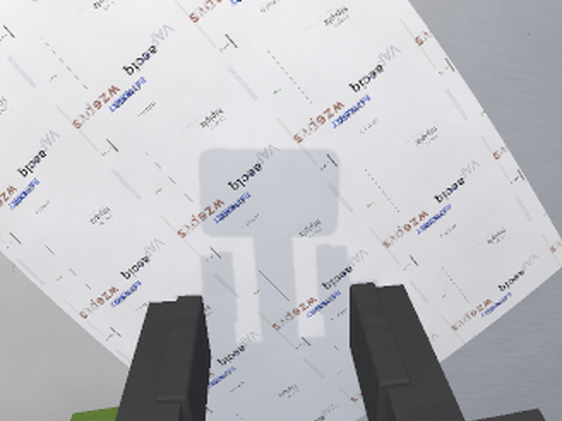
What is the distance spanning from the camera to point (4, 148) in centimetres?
22.5

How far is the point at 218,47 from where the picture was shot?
0.718 ft

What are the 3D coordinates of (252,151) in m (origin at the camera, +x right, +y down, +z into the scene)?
(-0.012, -0.025, 0.237)

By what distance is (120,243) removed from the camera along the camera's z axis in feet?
0.81

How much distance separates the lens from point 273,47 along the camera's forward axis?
221 mm

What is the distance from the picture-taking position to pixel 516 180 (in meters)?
0.25

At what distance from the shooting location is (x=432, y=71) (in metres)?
0.23

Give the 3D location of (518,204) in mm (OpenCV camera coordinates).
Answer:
(115, -2, 259)

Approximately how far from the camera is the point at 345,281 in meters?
0.26

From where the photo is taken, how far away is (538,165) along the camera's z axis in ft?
0.83

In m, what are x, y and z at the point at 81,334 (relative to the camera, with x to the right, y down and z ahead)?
(-0.098, 0.062, 0.263)

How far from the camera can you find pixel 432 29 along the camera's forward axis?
224mm
